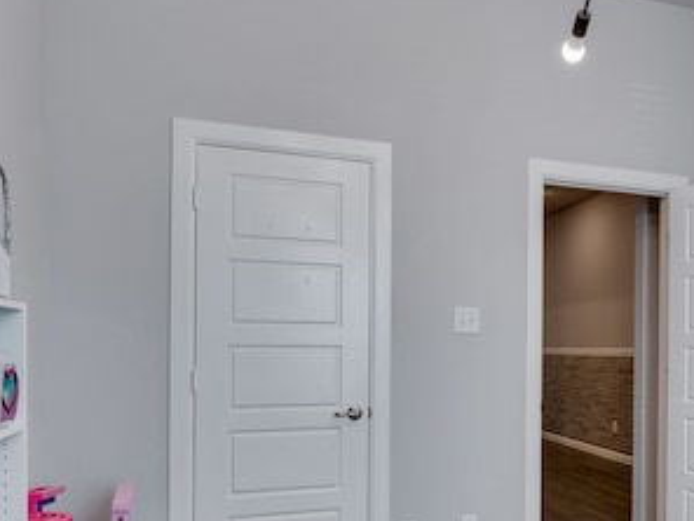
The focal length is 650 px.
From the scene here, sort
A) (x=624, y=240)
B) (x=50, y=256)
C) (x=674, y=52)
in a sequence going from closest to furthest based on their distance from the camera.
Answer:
(x=50, y=256)
(x=674, y=52)
(x=624, y=240)

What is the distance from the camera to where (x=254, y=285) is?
2.88 m

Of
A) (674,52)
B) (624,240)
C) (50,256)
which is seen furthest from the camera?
(624,240)

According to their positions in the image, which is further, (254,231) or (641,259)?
(641,259)

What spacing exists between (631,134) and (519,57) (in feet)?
2.31

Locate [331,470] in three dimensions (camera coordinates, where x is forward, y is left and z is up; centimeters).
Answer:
(281, 6, -93)

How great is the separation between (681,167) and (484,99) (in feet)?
3.77

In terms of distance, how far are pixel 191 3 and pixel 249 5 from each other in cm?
23

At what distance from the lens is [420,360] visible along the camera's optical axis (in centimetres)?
292

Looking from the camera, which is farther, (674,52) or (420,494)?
(674,52)

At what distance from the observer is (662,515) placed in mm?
3110

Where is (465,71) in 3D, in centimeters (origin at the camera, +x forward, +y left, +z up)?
(313, -58, 87)

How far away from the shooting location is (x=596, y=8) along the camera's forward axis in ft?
10.8

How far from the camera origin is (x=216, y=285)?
2851mm

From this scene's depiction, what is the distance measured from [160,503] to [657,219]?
3.05m

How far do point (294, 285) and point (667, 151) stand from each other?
2058mm

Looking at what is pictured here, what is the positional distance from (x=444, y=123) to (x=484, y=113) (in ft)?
0.69

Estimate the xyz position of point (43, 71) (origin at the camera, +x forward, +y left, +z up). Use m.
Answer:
(2.85, 1.08, 0.67)

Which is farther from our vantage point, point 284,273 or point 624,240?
point 624,240

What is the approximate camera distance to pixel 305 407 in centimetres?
284

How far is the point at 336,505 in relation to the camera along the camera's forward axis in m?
2.79

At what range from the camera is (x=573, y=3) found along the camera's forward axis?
3252mm

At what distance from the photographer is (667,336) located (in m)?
3.18
